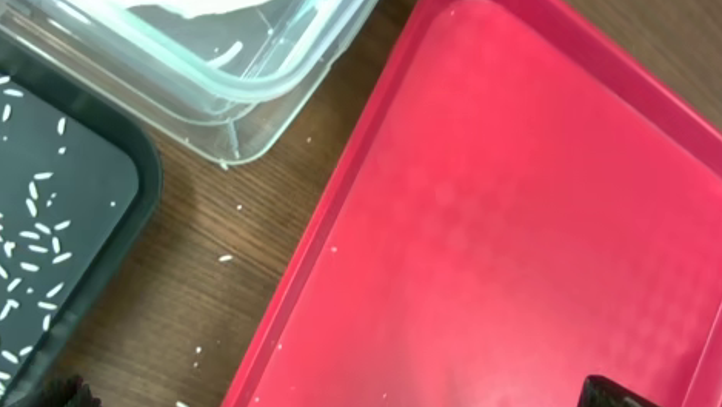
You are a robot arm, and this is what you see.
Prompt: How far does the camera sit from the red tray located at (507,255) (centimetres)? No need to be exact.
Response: 28

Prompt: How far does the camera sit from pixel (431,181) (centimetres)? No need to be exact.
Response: 26

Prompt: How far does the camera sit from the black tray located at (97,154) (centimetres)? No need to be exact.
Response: 20

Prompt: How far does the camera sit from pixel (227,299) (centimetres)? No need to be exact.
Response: 23

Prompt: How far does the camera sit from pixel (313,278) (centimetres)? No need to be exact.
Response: 24

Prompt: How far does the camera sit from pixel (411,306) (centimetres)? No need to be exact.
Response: 26

